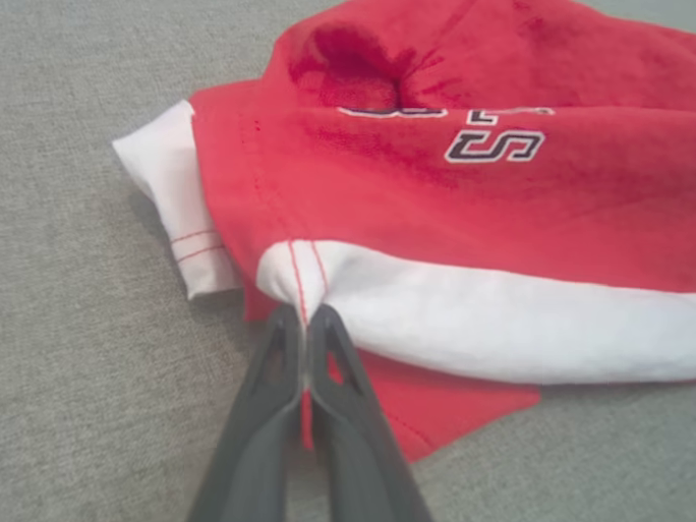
what depth is the surface at <187, 330> at
Measure in inches.
Answer: 5.3 in
the depth at the surface at <141, 205> in inches?
Answer: 6.0 in
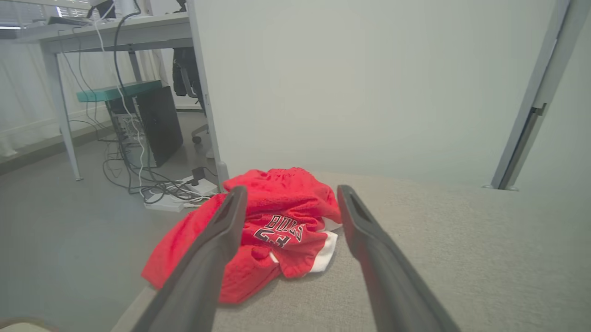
what depth is the surface at <298, 245> at
Measure in inches.
Answer: 9.8 in
the depth at the surface at <372, 20> in inches?
Answer: 23.2 in
